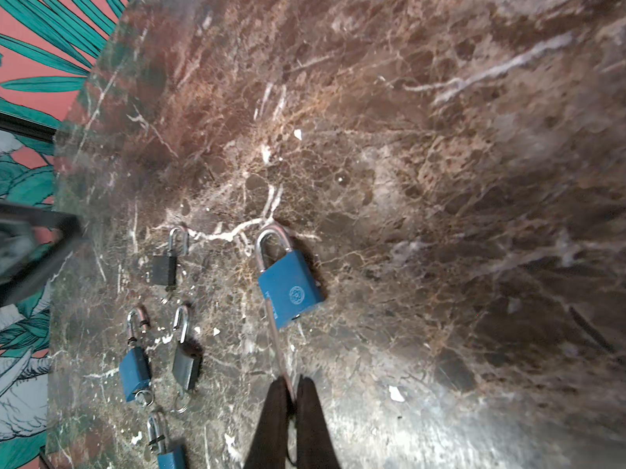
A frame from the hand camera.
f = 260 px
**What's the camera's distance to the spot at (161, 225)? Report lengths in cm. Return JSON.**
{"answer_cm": 28.2}

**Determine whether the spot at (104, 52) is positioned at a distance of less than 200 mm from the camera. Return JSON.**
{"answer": false}

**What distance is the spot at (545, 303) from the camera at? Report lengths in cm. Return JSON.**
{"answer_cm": 11.0}

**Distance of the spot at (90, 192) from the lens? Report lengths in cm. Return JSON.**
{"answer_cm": 43.2}

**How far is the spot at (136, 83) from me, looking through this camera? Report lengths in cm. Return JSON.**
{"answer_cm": 34.6}

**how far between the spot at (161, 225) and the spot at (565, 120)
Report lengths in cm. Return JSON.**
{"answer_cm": 31.8}

